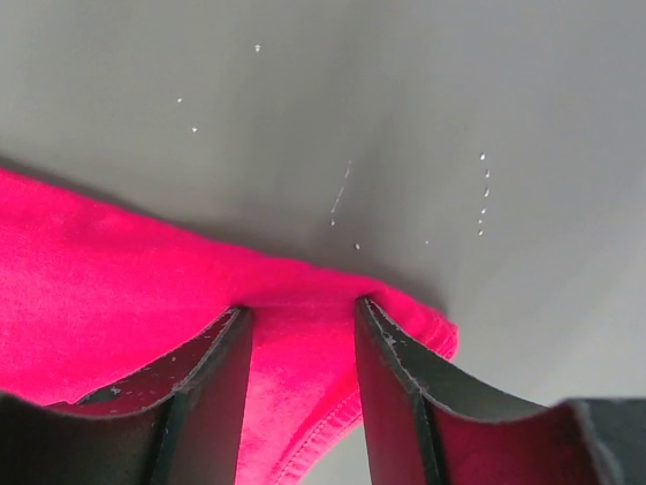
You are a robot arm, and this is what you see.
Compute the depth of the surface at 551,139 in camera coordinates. approximately 14.4 cm
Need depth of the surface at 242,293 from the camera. approximately 14.0 cm
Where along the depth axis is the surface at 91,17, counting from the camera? approximately 11.2 cm
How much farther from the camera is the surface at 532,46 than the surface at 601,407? approximately 9.8 cm
